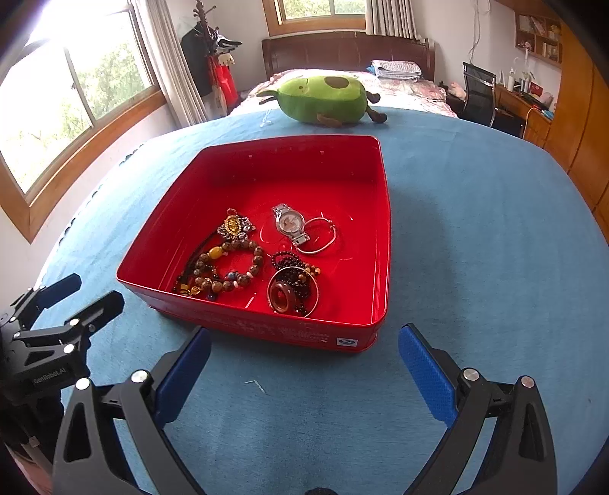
Operator: How big is the depth gap between point (245, 234) and the small white scrap located at (256, 383) (cm)? No need to be exact.
Robot: 9 centimetres.
Operator: Would you say point (405, 255) is behind point (176, 201), depth-wise, from the camera's view? Return a boolean.
Robot: False
Operator: Let me know the depth of point (334, 390). In cm, please. No need to be exact.
Robot: 17 centimetres.
Operator: Depth estimate for point (329, 77), please. In cm, please. No need to be exact.
Robot: 36 centimetres.
